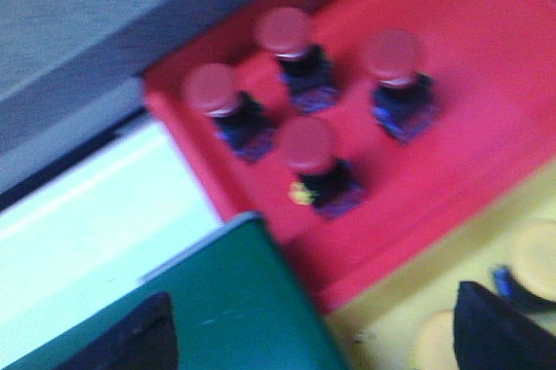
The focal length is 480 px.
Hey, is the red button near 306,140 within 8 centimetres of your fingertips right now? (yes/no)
No.
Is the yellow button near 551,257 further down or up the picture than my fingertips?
Up.
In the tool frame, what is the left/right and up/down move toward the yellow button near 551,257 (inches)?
Right by 4.3 inches, down by 1.4 inches.
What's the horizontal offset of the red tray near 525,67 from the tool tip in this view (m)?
Right by 0.154 metres.
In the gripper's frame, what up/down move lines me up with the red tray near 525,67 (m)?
Up by 0.032 metres.
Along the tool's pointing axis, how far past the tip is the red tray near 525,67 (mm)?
Around 270 millimetres.
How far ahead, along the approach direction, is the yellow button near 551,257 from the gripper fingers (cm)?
Around 10.2 centimetres.
